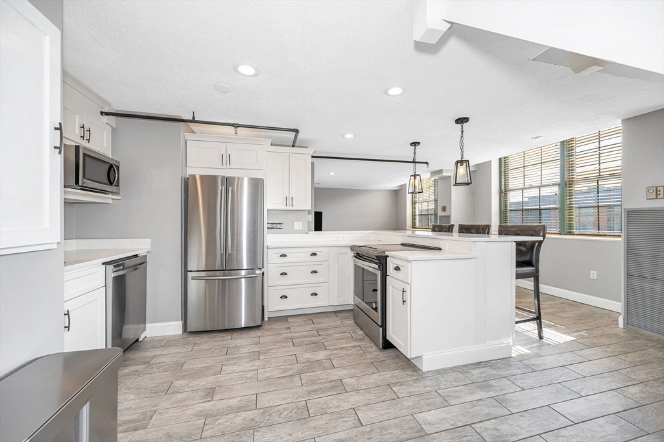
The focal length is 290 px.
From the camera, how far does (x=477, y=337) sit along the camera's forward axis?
252cm

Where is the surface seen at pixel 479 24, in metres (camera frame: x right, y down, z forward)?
(0.40, -0.53, 0.78)

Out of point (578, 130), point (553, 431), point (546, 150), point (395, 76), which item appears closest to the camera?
point (553, 431)

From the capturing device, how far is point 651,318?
9.91 feet

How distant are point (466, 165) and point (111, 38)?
3202 mm

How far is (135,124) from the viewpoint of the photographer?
3.04 meters

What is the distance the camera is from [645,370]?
229cm

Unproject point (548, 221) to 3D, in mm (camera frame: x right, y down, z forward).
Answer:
(3648, 0, 4879)

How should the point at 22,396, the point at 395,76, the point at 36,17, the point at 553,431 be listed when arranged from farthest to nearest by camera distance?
the point at 395,76
the point at 553,431
the point at 36,17
the point at 22,396

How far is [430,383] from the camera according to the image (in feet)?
7.07

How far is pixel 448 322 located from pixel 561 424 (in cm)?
89

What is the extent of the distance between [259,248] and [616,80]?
3.59 metres

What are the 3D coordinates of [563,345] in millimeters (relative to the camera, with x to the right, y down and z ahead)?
(2229, 1197, 2781)

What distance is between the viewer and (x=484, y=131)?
12.0 feet

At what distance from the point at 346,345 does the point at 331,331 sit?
0.40 m

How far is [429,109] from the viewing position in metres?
2.93

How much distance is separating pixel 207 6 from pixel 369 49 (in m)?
0.98

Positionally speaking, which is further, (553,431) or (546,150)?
(546,150)

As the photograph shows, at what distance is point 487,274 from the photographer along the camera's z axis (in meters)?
2.54

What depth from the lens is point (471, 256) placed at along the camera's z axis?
8.13ft

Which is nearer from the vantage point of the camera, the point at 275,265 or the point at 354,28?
the point at 354,28

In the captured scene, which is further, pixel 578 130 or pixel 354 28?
pixel 578 130

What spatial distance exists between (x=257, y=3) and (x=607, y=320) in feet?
15.6
